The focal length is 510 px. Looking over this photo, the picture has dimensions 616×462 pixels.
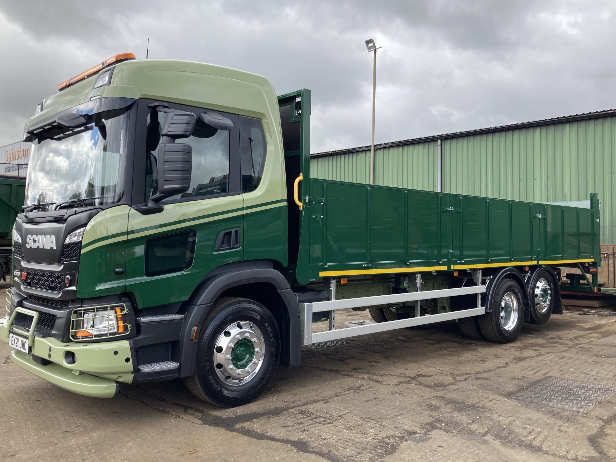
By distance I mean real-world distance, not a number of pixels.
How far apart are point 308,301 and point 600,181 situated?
12.5m

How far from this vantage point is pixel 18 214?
4989 millimetres

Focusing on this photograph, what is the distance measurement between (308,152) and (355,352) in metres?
3.35

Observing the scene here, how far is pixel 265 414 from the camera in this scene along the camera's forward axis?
4.68 metres

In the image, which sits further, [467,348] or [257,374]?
[467,348]

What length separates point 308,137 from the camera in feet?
18.5

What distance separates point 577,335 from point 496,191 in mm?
8367

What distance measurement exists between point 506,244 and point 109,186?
6.59 meters

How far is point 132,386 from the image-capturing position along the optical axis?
18.3 ft

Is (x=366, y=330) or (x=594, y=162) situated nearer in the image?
(x=366, y=330)

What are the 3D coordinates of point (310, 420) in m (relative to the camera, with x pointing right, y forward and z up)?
(0.02, 4.50, -1.67)

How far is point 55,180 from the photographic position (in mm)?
4743

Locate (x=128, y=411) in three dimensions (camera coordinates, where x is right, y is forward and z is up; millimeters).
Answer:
(-1673, 4762, -1686)

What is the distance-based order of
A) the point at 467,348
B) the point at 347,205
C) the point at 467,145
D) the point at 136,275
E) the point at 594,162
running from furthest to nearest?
1. the point at 467,145
2. the point at 594,162
3. the point at 467,348
4. the point at 347,205
5. the point at 136,275

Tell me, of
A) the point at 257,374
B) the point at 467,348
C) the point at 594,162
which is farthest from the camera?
the point at 594,162

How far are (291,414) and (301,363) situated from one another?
84.8 inches

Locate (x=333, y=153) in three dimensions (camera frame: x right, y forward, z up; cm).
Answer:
(111, 2237, 339)

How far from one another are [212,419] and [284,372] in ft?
5.93

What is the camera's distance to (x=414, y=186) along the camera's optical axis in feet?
63.6

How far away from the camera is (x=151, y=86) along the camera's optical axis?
4485mm

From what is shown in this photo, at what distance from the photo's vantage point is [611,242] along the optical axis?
47.4 ft

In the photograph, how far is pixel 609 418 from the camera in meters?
4.69
